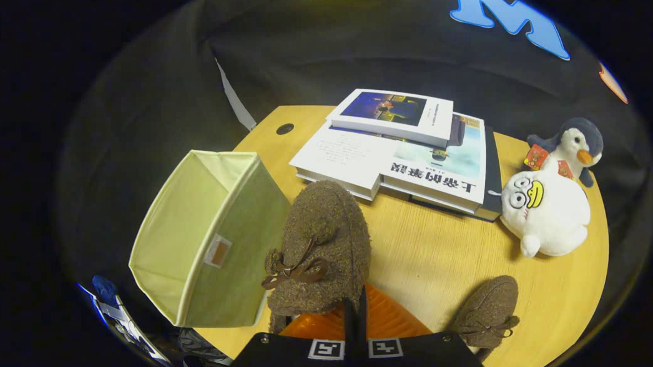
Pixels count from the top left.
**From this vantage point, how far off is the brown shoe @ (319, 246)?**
11.9 cm

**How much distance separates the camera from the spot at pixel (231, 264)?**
21.4 cm

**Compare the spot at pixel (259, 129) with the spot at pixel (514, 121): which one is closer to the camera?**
The spot at pixel (514, 121)

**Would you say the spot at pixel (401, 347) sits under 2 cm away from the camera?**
No

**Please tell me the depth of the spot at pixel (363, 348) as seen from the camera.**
5.2 cm

